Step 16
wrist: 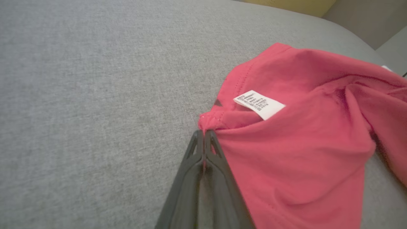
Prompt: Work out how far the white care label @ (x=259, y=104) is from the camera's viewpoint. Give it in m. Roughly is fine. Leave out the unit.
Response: 0.12

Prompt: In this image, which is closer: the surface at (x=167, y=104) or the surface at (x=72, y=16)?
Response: surface at (x=167, y=104)

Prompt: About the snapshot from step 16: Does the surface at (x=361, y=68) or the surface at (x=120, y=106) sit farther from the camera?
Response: surface at (x=361, y=68)

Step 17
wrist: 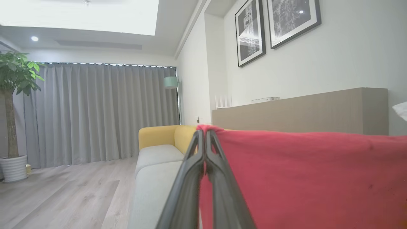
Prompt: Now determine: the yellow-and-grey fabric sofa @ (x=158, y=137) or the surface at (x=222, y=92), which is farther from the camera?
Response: yellow-and-grey fabric sofa @ (x=158, y=137)

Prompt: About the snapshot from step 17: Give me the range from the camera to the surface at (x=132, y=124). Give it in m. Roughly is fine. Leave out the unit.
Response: 3.54

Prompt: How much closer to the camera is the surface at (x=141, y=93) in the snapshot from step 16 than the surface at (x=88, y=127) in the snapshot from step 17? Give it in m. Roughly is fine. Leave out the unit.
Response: 3.12

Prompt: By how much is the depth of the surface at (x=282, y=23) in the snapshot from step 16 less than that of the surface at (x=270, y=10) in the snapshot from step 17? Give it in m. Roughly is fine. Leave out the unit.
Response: 1.05

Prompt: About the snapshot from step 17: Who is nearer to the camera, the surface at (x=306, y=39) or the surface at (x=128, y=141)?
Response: surface at (x=306, y=39)

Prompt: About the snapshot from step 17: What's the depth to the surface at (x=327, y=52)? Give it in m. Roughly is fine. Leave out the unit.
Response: 0.95

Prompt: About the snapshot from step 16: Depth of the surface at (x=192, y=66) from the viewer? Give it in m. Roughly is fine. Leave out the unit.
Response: 0.14

